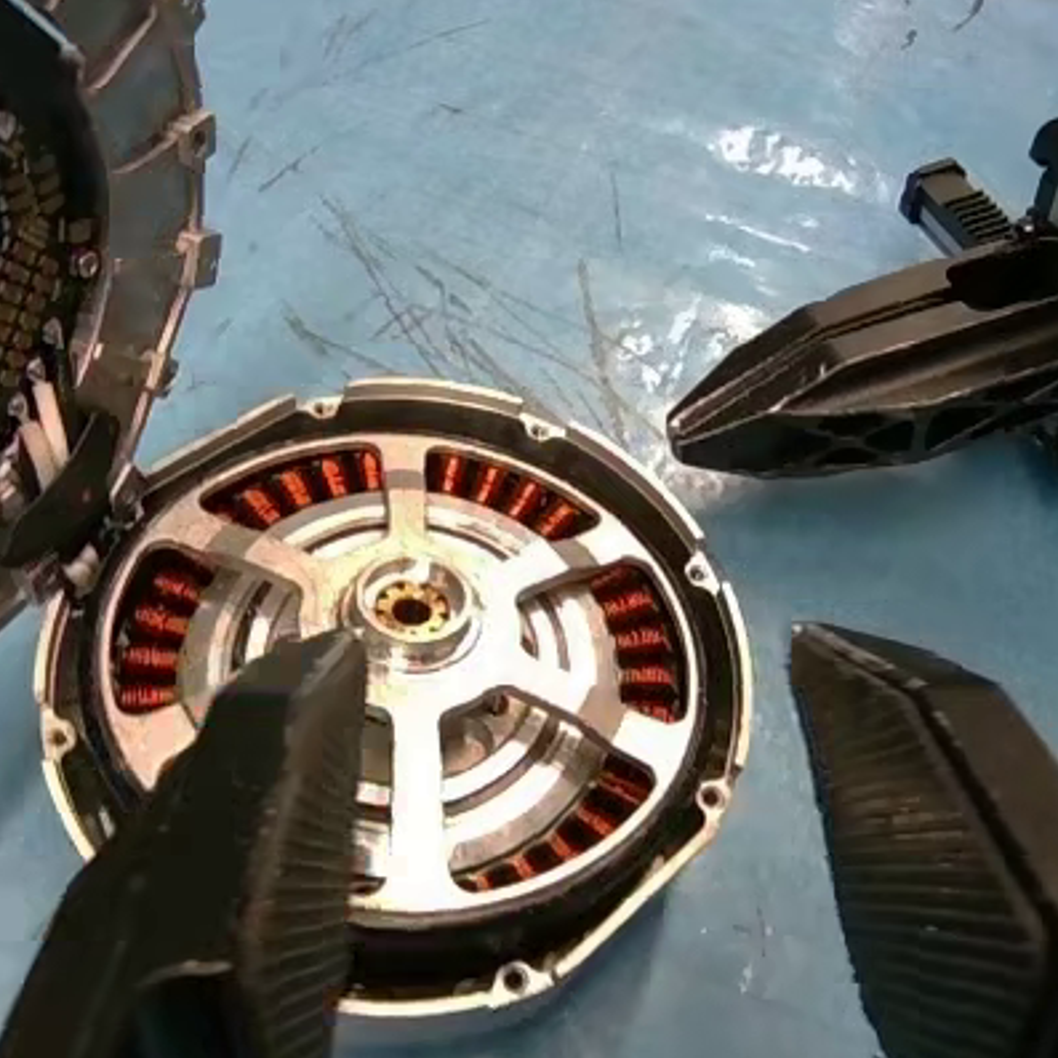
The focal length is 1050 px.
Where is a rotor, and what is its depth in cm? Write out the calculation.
Location: (414, 691)
Edges: (147, 495), (663, 890)
Apparent span = √((663 - 147)² + (890 - 495)²) = 650 px
True span ≈ 9.2 cm
Depth = focal length × true span / apparent span = 1050 × 9.2 / 650 = 14.9 cm
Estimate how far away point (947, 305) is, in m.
0.181
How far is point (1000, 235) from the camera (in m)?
0.208
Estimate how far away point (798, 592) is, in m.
0.199
